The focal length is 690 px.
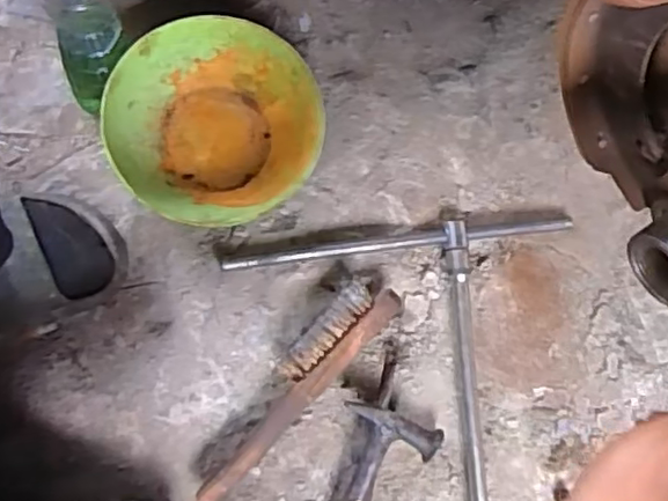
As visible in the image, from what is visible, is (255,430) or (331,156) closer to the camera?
(255,430)

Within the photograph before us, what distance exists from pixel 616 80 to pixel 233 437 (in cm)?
44.6

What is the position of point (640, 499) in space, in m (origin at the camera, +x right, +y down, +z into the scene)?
(0.110, 0.088, 0.258)

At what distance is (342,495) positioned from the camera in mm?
637

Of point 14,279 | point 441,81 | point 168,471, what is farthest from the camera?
point 441,81

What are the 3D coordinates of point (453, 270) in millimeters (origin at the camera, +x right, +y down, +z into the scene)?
(114, 17, 663)

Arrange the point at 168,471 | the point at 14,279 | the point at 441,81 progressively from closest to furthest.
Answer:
1. the point at 14,279
2. the point at 168,471
3. the point at 441,81

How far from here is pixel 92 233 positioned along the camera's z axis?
1.975ft

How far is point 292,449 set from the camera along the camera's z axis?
64.2cm

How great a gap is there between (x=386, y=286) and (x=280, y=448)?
0.573 feet

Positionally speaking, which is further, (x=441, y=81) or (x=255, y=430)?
(x=441, y=81)

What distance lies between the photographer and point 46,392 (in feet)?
2.06

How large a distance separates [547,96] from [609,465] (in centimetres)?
51.0

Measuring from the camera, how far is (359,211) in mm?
684

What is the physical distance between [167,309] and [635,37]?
0.47 metres

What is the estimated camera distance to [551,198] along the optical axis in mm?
693

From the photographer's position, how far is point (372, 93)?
0.70 meters

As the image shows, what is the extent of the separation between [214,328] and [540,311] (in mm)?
312

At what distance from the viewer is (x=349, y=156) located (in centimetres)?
69.6

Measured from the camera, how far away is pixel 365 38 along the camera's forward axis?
0.71 meters

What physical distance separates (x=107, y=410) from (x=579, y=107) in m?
0.47

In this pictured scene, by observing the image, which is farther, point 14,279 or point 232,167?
point 232,167

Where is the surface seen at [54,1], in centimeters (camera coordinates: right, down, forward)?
(-23.1, -20.7, 55.3)
